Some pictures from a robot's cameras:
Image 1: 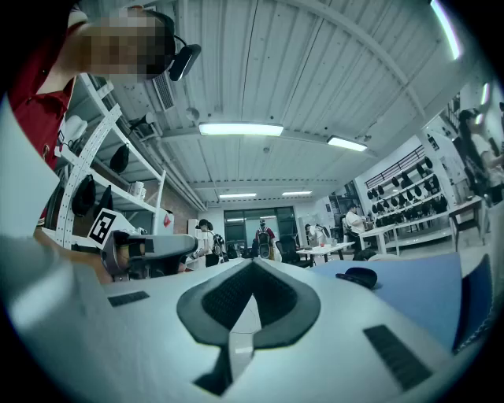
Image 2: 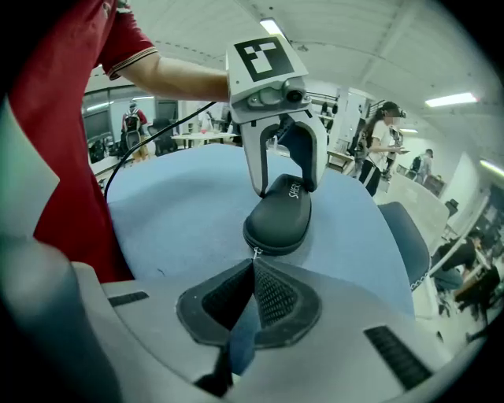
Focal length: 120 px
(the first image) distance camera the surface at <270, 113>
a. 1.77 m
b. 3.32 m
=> a. 1.77 m
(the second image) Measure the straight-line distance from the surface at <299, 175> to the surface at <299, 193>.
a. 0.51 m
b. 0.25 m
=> b. 0.25 m
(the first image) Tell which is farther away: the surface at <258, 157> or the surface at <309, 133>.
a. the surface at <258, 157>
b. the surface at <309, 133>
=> a. the surface at <258, 157>
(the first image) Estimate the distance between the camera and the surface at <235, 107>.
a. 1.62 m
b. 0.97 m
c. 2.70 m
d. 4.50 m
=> a. 1.62 m
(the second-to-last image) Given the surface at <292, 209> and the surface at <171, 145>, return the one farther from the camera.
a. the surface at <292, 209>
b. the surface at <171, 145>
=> a. the surface at <292, 209>
